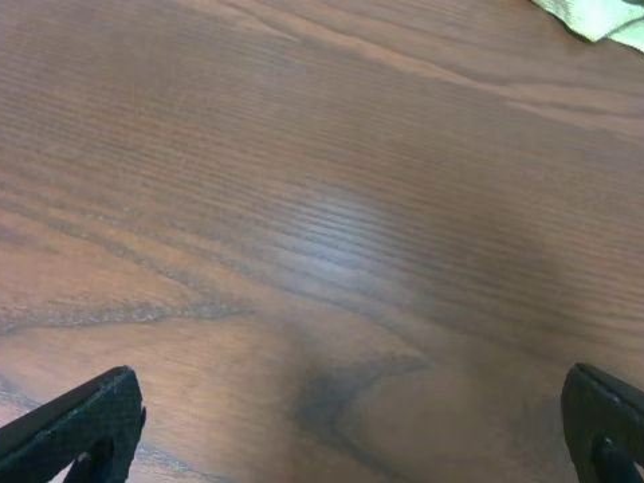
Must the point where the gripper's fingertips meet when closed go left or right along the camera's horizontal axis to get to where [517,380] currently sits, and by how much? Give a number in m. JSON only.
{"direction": "right", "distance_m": 0.082}

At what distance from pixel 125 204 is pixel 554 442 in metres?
0.218

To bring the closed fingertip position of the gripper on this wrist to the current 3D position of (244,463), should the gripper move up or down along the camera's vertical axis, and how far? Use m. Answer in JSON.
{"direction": "down", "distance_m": 0.048}

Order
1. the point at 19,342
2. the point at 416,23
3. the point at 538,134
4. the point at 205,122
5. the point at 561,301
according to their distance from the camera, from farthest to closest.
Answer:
the point at 416,23
the point at 538,134
the point at 205,122
the point at 561,301
the point at 19,342

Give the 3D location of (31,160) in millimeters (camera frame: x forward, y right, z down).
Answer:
(215, -139, -39)

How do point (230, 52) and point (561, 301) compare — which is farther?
point (230, 52)

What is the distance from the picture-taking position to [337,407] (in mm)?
176

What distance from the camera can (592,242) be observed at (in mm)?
231

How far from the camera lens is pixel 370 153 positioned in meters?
0.242

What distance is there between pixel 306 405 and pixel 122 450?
9.4 cm

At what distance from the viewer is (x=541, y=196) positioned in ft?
0.793

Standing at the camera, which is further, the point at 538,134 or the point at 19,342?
the point at 538,134

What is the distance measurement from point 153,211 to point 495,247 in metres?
0.171

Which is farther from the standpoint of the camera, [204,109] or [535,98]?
[535,98]

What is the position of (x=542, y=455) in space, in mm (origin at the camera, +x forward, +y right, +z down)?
(175, 92, 89)

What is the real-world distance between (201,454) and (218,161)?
13.6 cm

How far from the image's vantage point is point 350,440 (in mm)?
170

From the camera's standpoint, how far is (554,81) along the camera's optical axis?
29.3cm

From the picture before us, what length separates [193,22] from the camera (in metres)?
0.276

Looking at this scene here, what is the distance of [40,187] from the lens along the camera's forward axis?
20.8cm

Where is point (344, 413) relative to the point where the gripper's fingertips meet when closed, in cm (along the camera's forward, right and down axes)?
(8.0, 0.4, 3.5)

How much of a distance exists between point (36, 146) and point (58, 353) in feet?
0.351

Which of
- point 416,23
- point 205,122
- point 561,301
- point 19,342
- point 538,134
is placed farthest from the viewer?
point 416,23

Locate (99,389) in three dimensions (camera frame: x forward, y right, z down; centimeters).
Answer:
(8.4, -4.1, 2.8)

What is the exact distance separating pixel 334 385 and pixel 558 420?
9.9 centimetres

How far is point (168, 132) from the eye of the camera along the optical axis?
23.2 cm

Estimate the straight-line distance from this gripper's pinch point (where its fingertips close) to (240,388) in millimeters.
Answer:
92
